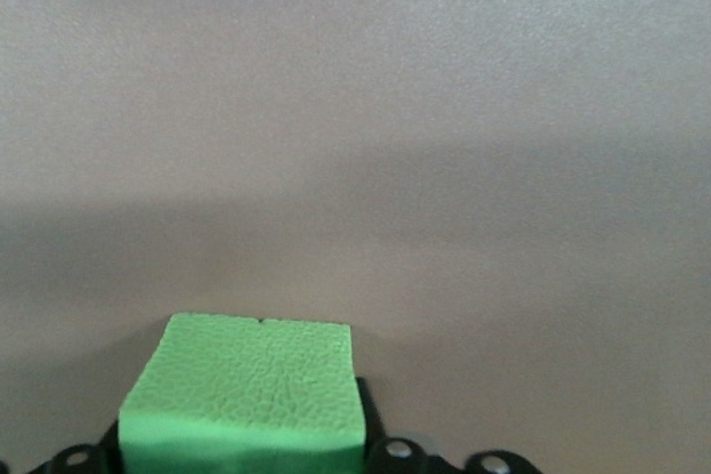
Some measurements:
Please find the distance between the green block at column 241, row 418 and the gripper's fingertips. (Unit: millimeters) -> 47 millimeters
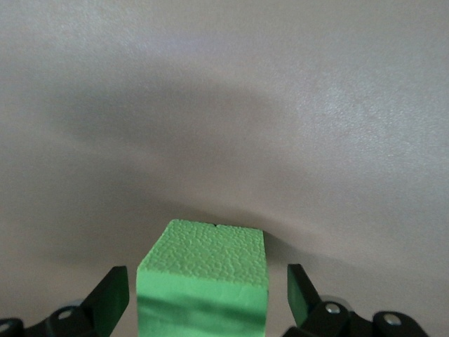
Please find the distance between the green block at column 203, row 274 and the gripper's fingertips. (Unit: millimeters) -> 43 millimeters
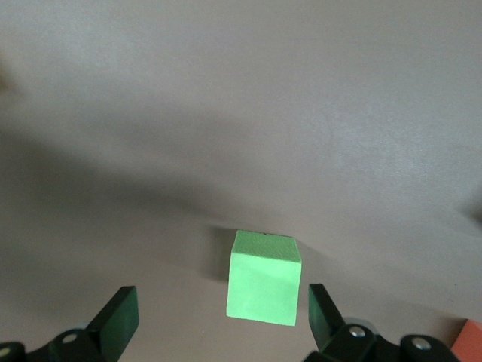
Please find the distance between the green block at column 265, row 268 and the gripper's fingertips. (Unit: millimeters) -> 86 millimeters
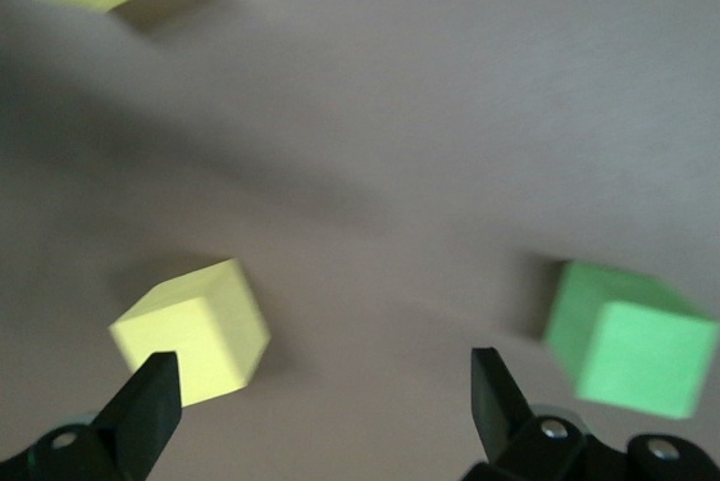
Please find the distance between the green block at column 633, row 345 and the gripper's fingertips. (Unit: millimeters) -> 192 millimeters
